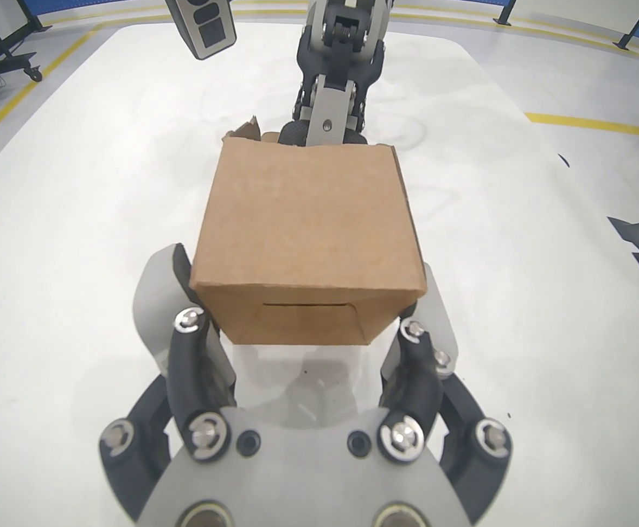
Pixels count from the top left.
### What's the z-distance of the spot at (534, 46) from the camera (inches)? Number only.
79.9

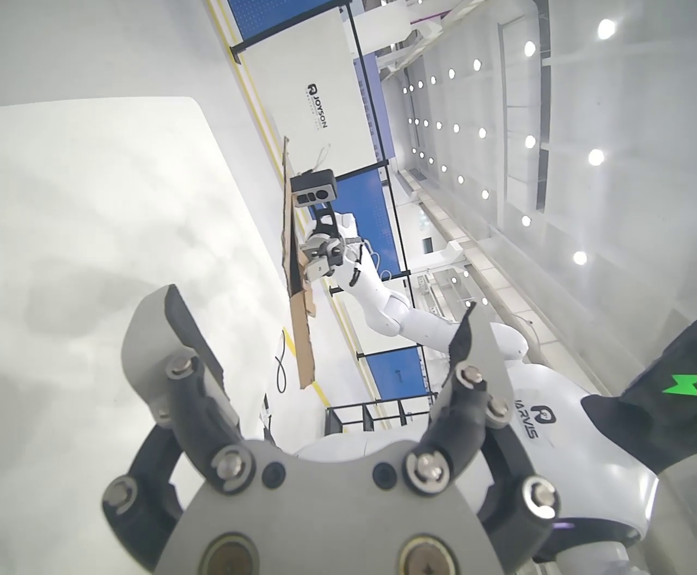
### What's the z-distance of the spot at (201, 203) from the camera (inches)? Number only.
20.4

